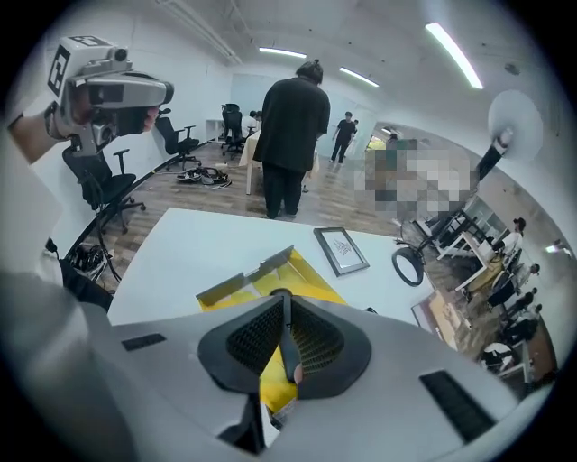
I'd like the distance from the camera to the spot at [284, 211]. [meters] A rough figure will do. 1.8m
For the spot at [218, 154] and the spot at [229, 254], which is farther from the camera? the spot at [218, 154]
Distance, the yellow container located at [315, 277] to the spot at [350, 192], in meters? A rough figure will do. 3.1m
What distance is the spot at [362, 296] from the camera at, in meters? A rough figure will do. 0.3m
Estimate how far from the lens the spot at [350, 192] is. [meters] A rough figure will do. 2.8m
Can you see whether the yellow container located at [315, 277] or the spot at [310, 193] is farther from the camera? the spot at [310, 193]
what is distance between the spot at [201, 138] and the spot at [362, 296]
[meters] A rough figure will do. 4.9m
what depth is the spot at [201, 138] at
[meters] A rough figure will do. 3.2m
